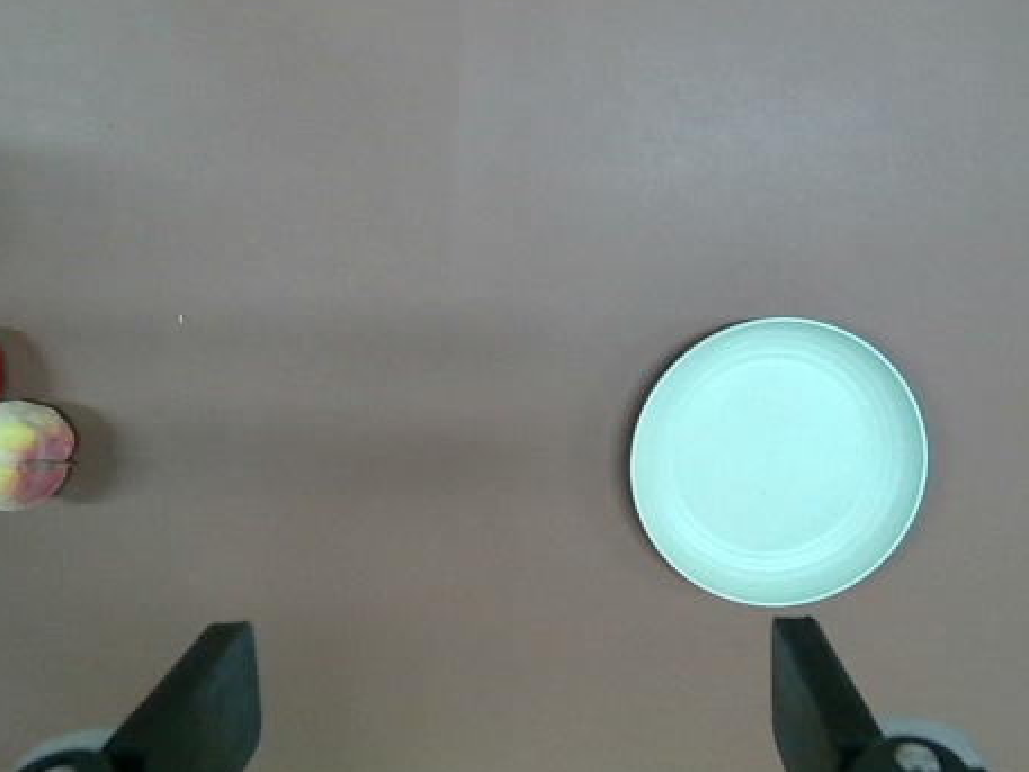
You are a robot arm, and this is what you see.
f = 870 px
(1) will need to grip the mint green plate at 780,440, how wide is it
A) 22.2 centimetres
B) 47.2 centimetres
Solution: A
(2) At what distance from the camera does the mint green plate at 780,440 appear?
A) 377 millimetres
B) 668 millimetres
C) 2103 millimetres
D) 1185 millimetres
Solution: B
